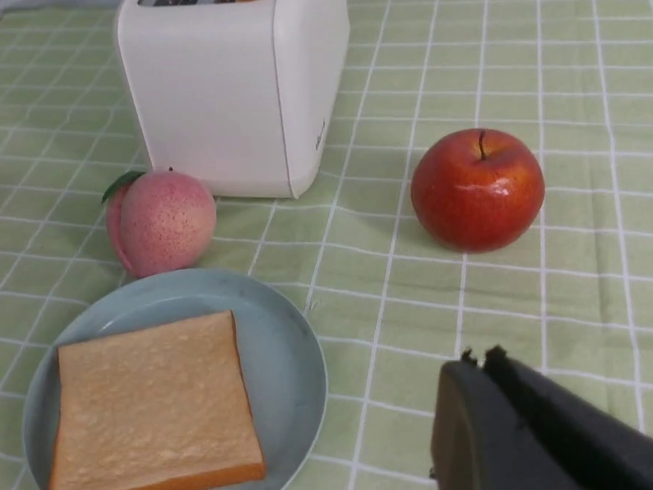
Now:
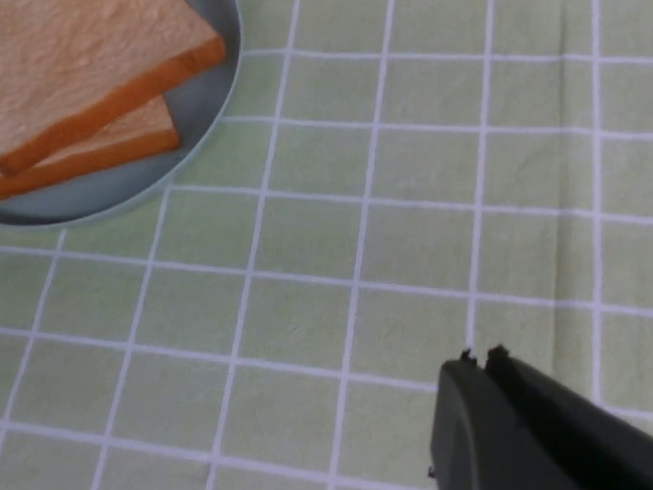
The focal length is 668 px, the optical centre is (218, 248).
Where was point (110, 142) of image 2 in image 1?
[207, 471]
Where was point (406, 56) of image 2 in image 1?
hidden
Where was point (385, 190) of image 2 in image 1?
out of view
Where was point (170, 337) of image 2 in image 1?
out of view
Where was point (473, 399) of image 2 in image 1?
on the gripper
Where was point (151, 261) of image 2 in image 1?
out of view
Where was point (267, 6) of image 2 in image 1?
[346, 353]
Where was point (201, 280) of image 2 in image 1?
out of view
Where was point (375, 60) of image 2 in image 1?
hidden
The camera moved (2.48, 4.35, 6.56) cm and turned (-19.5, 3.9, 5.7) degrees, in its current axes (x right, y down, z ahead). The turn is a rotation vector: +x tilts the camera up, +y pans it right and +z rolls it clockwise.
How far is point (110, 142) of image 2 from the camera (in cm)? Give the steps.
In image 1: (207, 471)
Lens distortion: small
Corrected for the turn = (207, 471) rotated by (19.5, -3.9, -5.7) degrees = (173, 239)
Parallax in y = 239 - 142 = 97 px
Pixels from centre = 239 - 248 = -9 px
Depth = (focal length × move down - pixels from centre × move ahead) / parallax = (668 × 4.35 - (-9) × 6.56) / 97 = (2905.8 - (-59.04)) / 97 = 2964.84 / 97 = 30.6 cm
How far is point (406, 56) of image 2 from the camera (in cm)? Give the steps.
In image 1: hidden, so can't triangulate
Depth by eye ≈ 33.2 cm
